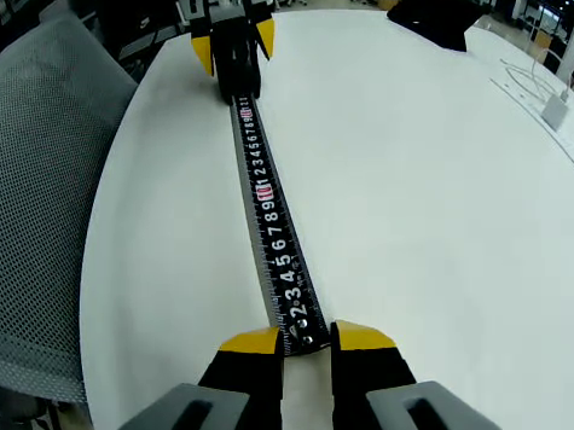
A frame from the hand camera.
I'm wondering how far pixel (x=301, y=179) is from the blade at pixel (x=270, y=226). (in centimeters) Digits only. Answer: 5.2
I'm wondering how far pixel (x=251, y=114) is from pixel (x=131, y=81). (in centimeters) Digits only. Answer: 27.7
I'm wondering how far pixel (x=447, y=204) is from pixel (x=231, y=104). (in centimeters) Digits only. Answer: 22.6
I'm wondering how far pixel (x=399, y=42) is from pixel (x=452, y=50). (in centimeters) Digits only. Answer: 13.4
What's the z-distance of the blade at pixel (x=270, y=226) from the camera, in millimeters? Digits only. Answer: 156
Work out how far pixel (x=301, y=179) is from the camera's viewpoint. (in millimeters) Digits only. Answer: 190
